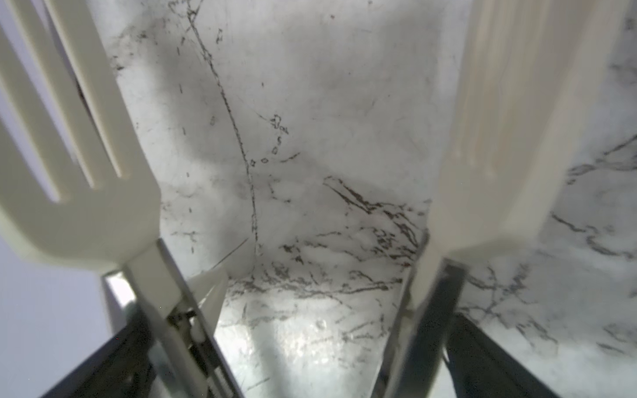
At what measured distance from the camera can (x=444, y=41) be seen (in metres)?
0.10

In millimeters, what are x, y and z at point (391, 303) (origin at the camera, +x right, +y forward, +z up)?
(27, 118, -36)

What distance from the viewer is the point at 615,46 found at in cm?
9.9

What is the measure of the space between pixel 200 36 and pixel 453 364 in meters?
0.14

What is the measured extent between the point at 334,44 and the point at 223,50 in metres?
0.04

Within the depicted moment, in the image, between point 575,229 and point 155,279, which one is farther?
point 575,229

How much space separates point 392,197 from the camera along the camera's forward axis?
0.11 metres

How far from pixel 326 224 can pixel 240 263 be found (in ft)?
0.12

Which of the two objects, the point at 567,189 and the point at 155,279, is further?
the point at 567,189

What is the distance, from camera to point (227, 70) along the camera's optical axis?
107 millimetres

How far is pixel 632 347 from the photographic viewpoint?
11.5cm

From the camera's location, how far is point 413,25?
101 millimetres

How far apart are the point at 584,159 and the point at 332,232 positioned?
0.297 ft

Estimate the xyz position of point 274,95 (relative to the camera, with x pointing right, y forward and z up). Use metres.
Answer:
(-0.017, 0.108, 0.037)

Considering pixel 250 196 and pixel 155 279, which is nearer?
pixel 155 279

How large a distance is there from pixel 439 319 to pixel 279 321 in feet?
0.22

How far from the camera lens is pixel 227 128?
11.1 cm

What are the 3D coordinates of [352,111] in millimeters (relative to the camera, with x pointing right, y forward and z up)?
(12, 107, 31)

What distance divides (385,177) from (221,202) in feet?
0.21

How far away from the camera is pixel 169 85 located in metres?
0.11

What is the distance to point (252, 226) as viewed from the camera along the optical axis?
117mm
